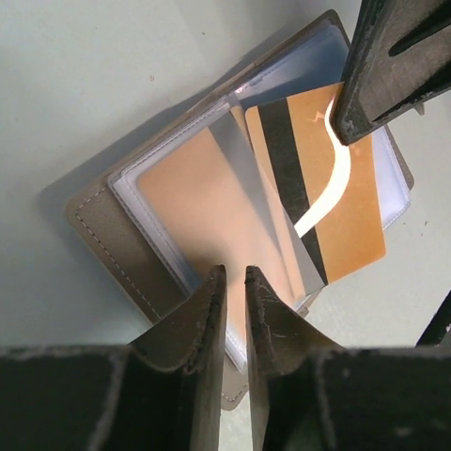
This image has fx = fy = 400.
To center on the yellow-orange card at (347, 216), the arm must translate right.
The gripper's remaining advance to be level with the yellow-orange card at (347, 216) is 38 mm.
The side of the gripper that the open grey wallet at (112, 240) is on is the left.
From where the picture was taken, the open grey wallet at (112, 240) is about 132 mm away.
